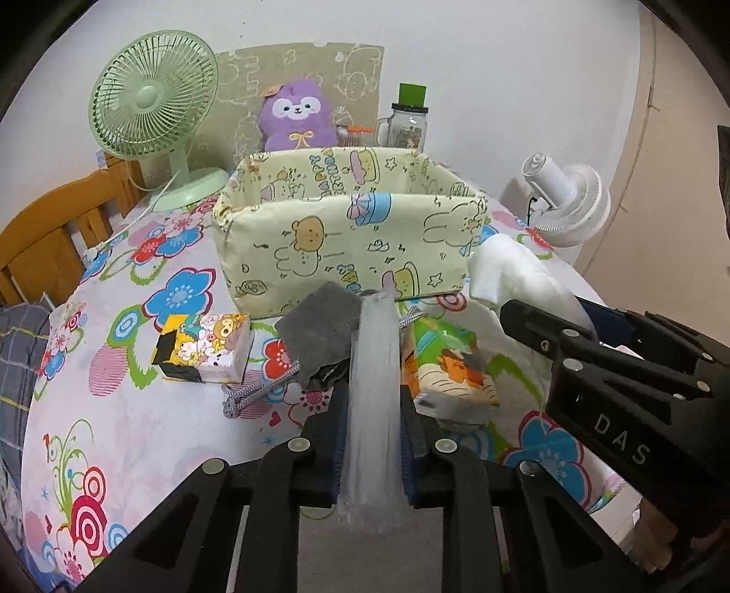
Point to a grey drawstring pouch, then give the depth in inches. Answer: (320, 329), 6.9 in
Find a purple plush toy. Give the pixel, then the depth in inches. Answer: (297, 114), 15.6 in
